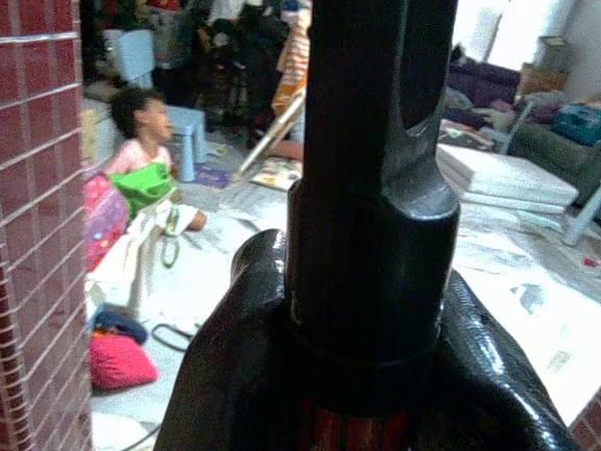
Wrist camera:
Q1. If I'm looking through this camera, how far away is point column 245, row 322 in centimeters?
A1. 6.1 centimeters

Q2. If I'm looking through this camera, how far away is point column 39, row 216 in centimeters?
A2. 44.7 centimeters

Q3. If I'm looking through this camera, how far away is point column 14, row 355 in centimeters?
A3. 44.9 centimeters

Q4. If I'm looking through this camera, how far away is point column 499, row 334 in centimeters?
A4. 6.1 centimeters

